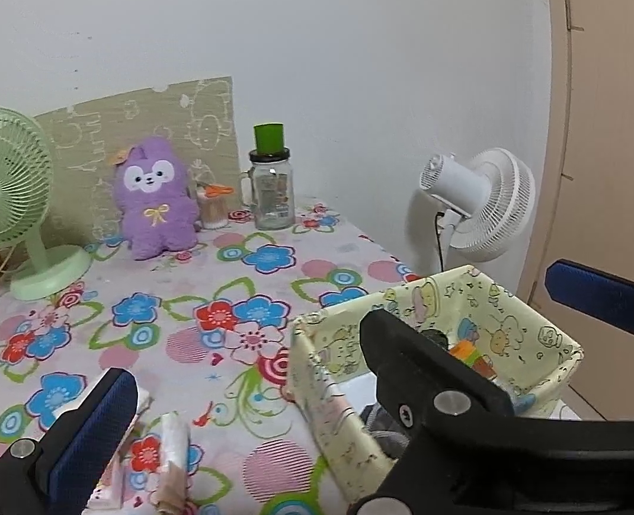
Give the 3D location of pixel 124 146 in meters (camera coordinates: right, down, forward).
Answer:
(-0.363, -0.216, 0.605)

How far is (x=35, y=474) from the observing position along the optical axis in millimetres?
53

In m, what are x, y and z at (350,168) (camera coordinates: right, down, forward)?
(0.080, -0.208, 0.833)

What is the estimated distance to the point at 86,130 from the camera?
1.829 feet

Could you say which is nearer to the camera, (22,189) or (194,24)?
(22,189)

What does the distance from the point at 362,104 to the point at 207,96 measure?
1.136 ft

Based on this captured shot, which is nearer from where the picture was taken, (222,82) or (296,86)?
(222,82)

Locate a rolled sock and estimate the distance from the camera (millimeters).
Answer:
(173, 458), 236 millimeters

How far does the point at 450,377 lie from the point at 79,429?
0.089m

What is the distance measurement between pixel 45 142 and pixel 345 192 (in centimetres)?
64.4

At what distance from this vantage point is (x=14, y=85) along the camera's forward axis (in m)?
0.446

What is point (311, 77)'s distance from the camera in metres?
0.702

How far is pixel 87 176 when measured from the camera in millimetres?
594

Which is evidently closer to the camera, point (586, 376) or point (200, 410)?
point (200, 410)

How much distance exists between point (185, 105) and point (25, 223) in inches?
14.47

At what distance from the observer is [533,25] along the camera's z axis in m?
0.853

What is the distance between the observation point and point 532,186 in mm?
714

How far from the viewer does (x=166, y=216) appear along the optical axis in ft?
1.871
